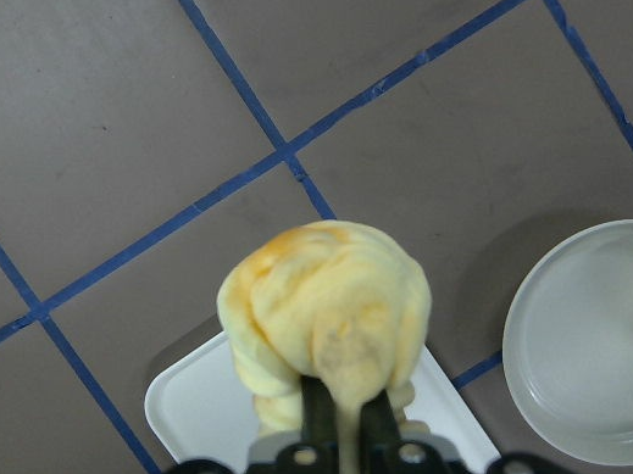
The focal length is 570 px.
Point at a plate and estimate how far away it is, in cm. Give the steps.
Location: (594, 357)
Edges: (595, 227), (595, 462)
Apparent size = 462 - 227 = 235 px
True size ≈ 19.4 cm
Depth = focal length · true size / apparent size = 570 · 19.4 / 235 = 47.1 cm
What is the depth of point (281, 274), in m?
0.16
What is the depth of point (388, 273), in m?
0.17
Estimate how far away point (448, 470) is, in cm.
10.9
